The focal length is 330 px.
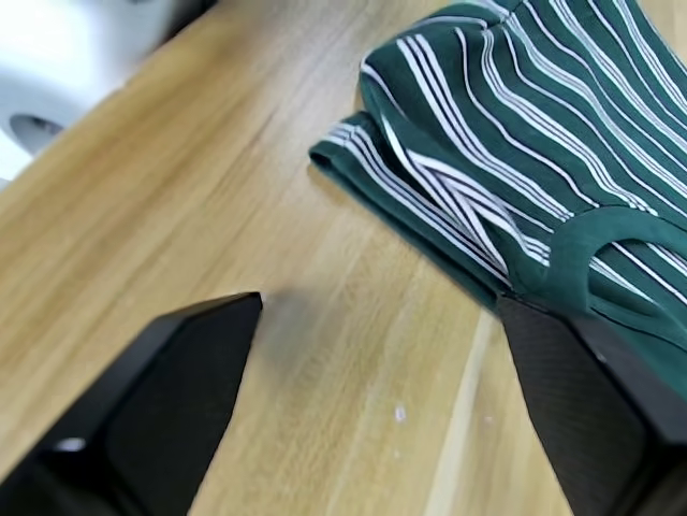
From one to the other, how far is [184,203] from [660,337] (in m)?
0.187

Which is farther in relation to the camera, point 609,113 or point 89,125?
point 609,113

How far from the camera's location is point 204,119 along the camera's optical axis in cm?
12.1

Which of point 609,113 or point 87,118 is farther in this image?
point 609,113

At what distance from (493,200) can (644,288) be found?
0.258ft

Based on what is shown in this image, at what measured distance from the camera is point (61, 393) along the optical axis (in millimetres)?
83

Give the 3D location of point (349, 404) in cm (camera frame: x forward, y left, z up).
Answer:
(10.3, 0.0, -4.1)

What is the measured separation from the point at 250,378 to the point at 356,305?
1.64 inches

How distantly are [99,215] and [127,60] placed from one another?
6.4 cm

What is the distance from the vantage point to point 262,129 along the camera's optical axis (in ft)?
0.414

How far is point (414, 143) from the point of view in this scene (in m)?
0.126

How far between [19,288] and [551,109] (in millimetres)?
215

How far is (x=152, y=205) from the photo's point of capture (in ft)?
0.349

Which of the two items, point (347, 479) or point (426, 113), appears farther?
point (426, 113)

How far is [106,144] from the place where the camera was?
108mm

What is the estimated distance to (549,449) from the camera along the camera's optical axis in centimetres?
7.2

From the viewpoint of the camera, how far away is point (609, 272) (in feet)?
0.433

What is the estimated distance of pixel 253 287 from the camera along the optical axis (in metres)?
0.107

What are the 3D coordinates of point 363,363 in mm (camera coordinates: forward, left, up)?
(109, -5, -29)

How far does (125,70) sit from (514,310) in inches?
6.13

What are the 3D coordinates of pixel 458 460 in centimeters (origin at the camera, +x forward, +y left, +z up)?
(10.7, -3.6, -6.1)
